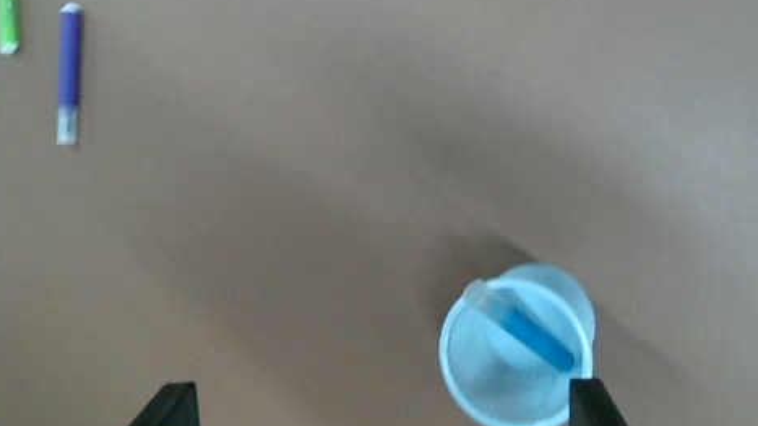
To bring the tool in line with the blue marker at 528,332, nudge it right.
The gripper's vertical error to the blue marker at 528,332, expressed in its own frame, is 8 centimeters down.
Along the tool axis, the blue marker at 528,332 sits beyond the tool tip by 23 centimeters.
